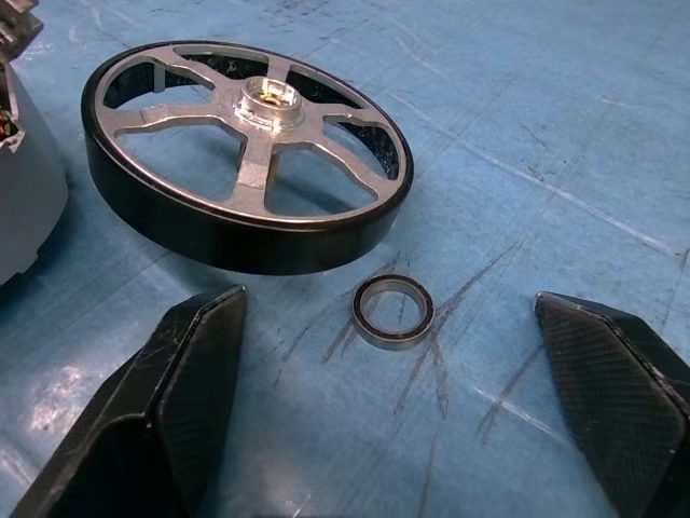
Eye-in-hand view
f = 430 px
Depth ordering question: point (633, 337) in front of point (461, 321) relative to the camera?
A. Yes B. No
A
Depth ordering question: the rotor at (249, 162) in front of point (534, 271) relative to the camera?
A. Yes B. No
A
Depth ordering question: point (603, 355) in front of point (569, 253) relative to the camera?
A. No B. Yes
B
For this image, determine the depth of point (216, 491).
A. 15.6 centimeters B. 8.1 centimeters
B
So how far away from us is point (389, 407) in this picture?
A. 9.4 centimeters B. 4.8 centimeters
A
